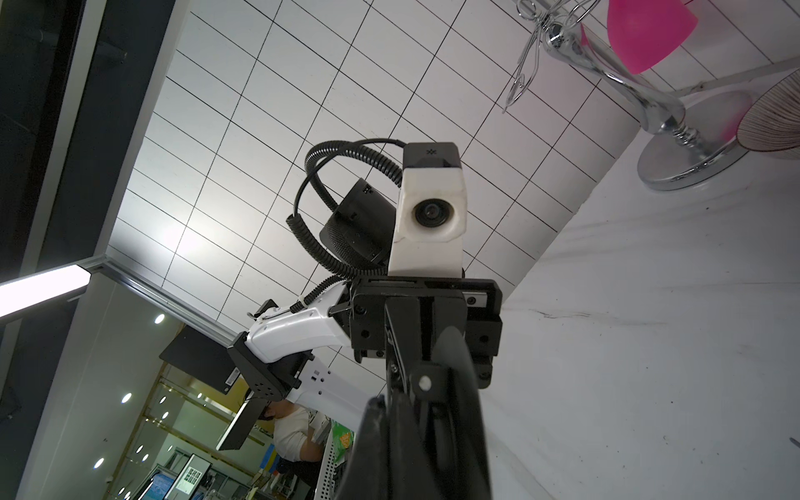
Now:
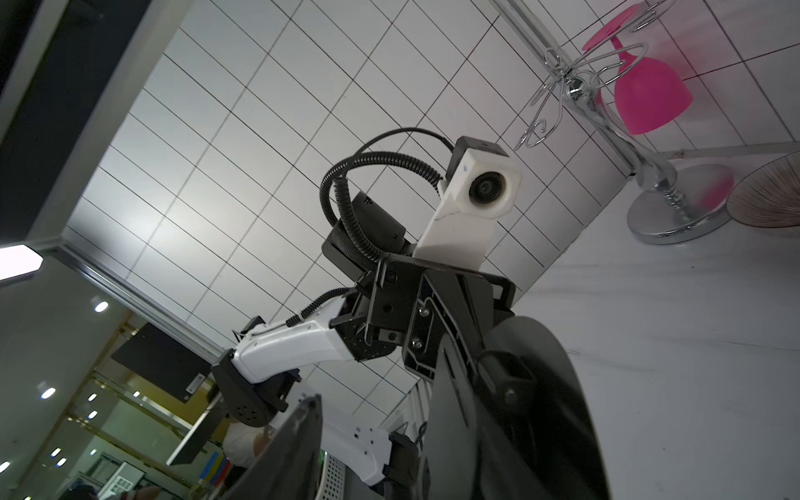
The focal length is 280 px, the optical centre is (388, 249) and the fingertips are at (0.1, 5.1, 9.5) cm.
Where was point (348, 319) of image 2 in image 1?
[345, 308]
